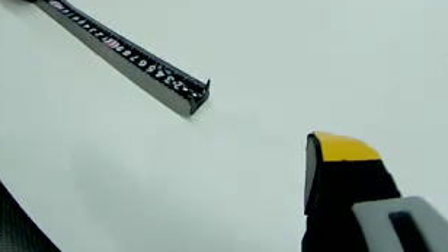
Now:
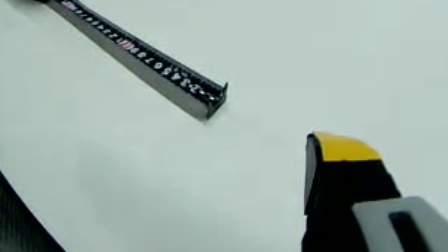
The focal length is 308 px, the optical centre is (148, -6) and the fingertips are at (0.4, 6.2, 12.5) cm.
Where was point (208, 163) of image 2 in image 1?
[194, 159]
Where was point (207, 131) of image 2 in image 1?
[193, 129]
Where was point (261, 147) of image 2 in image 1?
[245, 144]
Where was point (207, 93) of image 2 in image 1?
[190, 90]
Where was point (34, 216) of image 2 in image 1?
[25, 211]
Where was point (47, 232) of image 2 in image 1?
[37, 227]
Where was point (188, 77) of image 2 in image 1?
[172, 75]
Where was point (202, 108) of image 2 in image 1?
[186, 105]
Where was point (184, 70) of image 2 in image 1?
[167, 68]
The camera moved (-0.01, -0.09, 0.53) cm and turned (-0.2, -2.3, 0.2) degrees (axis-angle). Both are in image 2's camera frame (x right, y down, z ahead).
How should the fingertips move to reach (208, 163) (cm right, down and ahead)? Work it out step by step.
In image 1: (194, 159)
Lens distortion: too large to triangulate
Depth: about 19.1 cm
Right of the camera: about 4.2 cm
Down from the camera: about 12.0 cm
From the fingertips = (right, down, depth) - fingertips = (4.2, 12.0, 19.1) - (0.4, 6.2, 12.5) = (3.8, 5.8, 6.6) cm
If I closed now, would that point be between the fingertips? no
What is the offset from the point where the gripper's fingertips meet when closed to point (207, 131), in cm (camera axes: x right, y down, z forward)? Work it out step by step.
In image 1: (193, 129)
Lens distortion: too large to triangulate
Depth: about 21.2 cm
Right of the camera: about 4.4 cm
Down from the camera: about 10.3 cm
From the fingertips = (right, down, depth) - fingertips = (4.4, 10.3, 21.2) - (0.4, 6.2, 12.5) = (4.0, 4.1, 8.7) cm
If I closed now, would that point be between the fingertips? no
